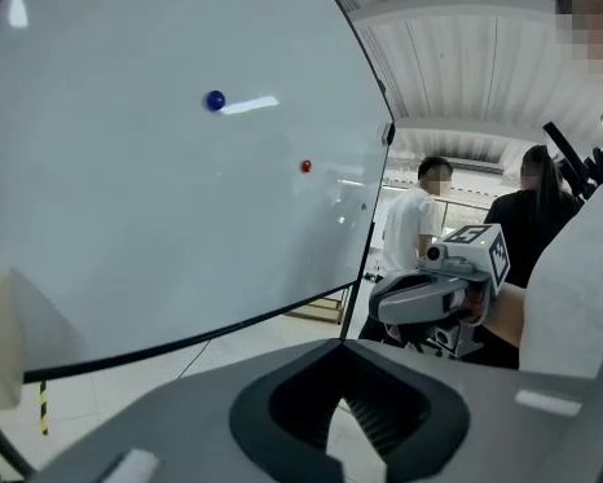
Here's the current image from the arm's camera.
What is the distance between the camera and the blue magnet near (216, 102) (cm)?

26.9

I want to know how far point (189, 219) is from the camera. (Unit: cm)

29.2

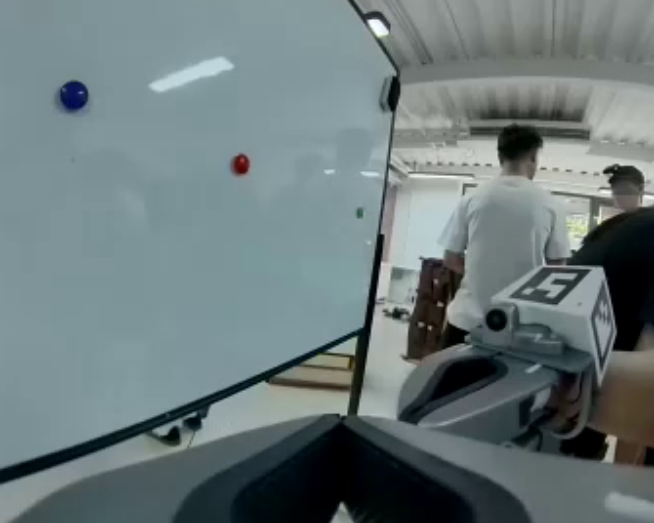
What is the distance between the camera and point (471, 36) (cm)?

215.6

I want to know how far the red magnet near (243, 162) is from the camera. (Unit: cm)

44.0

